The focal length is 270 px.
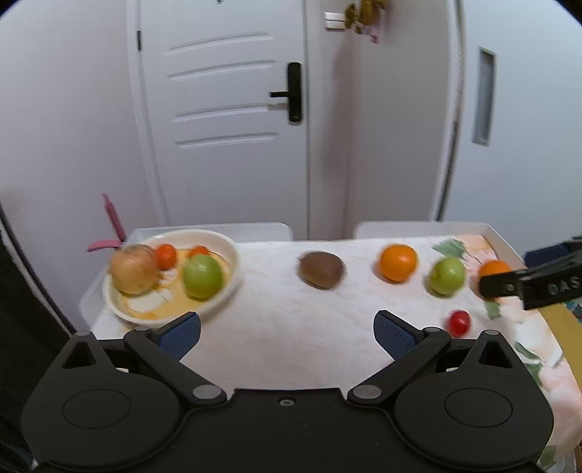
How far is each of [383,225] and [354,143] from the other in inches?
31.70

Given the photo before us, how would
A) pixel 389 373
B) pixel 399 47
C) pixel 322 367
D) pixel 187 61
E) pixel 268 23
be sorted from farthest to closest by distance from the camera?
pixel 187 61, pixel 268 23, pixel 399 47, pixel 322 367, pixel 389 373

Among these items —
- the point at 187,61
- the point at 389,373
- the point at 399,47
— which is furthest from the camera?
the point at 187,61

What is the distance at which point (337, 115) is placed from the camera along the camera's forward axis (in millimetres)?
1097

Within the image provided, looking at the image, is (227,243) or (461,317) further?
(227,243)

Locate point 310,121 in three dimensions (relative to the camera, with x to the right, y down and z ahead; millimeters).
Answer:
(102, -585, 1116)

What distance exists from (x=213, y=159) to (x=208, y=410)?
1304 millimetres

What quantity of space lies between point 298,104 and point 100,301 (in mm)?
1078

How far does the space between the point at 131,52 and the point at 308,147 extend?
100.6cm

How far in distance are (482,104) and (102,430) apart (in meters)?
0.609

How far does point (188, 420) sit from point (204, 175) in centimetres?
134.0

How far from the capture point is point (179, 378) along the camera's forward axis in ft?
0.212

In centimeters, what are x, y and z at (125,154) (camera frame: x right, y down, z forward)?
(-74.1, -44.6, 102.5)

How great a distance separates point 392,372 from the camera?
68 mm

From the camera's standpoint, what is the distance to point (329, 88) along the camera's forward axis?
102.7 centimetres

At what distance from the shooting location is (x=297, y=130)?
114.4cm

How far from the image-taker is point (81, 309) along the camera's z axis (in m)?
0.275

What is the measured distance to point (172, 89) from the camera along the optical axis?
1010 millimetres

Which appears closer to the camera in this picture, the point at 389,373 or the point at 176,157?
the point at 389,373

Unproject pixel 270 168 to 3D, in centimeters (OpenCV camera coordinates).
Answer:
(-8.2, -39.6, 125.0)

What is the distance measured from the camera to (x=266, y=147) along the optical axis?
3.904 ft

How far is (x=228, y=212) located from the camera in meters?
1.387

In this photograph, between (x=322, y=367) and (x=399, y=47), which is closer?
(x=322, y=367)
